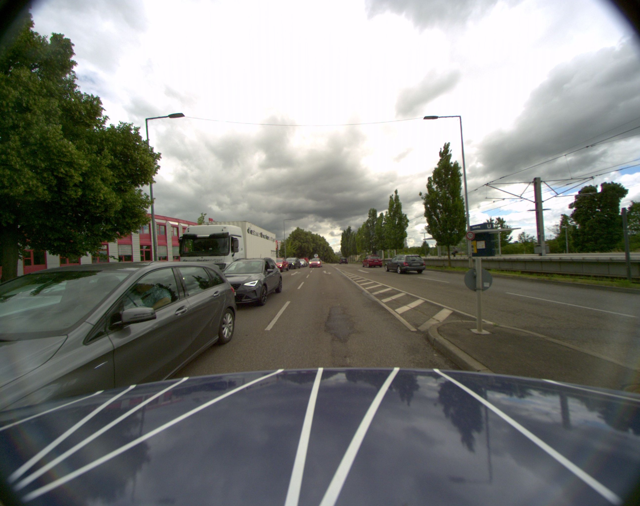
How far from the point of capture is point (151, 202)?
42.7 feet

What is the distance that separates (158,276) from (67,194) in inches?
350

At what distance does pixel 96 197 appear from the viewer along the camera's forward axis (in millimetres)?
8470

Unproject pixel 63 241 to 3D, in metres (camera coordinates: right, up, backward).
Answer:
(-11.14, 0.61, -9.70)

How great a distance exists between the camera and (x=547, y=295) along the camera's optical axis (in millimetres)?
7696

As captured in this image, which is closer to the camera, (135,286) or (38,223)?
(135,286)

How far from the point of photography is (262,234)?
1600 cm

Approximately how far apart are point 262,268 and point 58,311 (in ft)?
19.8

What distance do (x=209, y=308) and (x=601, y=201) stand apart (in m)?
51.6

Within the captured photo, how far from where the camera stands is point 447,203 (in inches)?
702

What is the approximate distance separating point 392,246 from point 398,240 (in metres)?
1.02

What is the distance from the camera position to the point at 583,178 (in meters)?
18.2

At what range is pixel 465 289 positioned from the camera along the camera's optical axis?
3.82 metres

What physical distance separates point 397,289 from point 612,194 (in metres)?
44.0

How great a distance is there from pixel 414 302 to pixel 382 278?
7903mm

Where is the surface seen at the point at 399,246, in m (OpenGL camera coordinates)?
(10.15, 1.17, -29.33)

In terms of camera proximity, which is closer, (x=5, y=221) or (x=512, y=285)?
(x=5, y=221)

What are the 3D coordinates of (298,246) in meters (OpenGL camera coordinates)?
(-6.74, 2.54, -66.05)

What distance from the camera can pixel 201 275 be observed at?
376 cm

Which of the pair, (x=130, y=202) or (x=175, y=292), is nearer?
(x=175, y=292)

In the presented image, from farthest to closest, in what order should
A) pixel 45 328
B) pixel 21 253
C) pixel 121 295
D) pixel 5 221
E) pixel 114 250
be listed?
1. pixel 114 250
2. pixel 21 253
3. pixel 5 221
4. pixel 45 328
5. pixel 121 295

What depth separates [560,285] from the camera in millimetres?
9157

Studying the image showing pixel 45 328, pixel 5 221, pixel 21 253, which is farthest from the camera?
pixel 21 253
